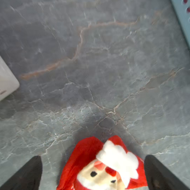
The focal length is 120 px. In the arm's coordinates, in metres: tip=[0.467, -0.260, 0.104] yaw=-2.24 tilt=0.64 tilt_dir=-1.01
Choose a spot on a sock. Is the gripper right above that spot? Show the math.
Sock: at (102, 172)
Spot straight below the gripper: (78, 142)
Offset right in the image ~ 0.023 m
Offset up in the image ~ -0.026 m
Image right, in the arm's axes = (cos(yaw), sin(yaw)) = (cos(-2.24), sin(-2.24)) = (-0.620, -0.784)
Image up, in the arm's axes = (-sin(yaw), cos(yaw)) = (0.784, -0.620)
Move = offset right * image right + offset up * image up = 0.023 * (-0.620, -0.784) + (-0.026) * (0.784, -0.620) = (-0.035, -0.002) m
Target = tip + move = (0.467, -0.260) + (-0.035, -0.002) = (0.432, -0.262) m
Length of the move = sqrt((-0.035)**2 + (-0.002)**2) = 0.035 m
Lined up (within 0.02 m)? 0.035 >= 0.02, so no
